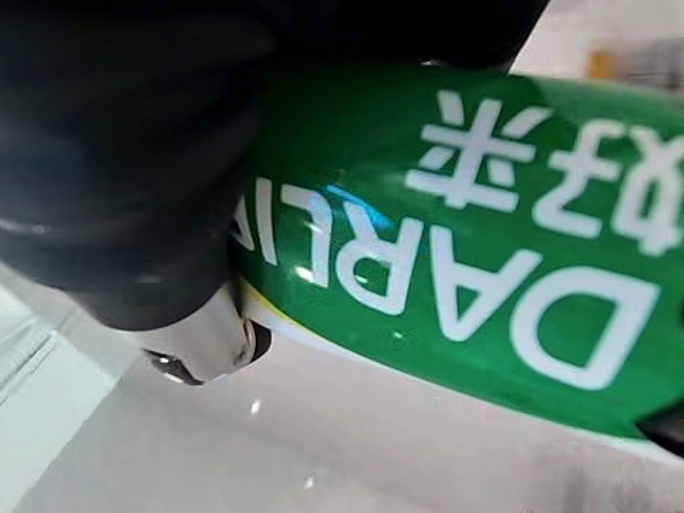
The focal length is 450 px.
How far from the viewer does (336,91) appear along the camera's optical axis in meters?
0.08

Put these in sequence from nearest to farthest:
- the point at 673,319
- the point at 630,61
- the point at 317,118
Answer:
the point at 673,319
the point at 317,118
the point at 630,61

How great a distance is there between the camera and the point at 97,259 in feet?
0.22

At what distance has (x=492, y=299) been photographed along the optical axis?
8.0 centimetres

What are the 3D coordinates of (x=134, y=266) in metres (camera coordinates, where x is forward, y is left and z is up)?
(0.071, 0.033, -0.002)

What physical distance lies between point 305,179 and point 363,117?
14mm

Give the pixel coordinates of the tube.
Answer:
[508,299]

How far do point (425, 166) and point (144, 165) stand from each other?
0.135 feet

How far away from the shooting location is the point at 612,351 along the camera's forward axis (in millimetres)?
63

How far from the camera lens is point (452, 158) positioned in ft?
0.23

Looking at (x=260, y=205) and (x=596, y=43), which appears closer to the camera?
(x=260, y=205)

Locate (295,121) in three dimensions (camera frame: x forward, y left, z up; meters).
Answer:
(0.082, 0.008, 0.024)

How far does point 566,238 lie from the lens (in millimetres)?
66

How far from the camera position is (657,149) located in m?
0.06

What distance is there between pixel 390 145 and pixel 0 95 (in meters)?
0.05

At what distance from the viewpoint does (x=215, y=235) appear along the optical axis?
0.253 feet

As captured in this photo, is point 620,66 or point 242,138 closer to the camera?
point 242,138
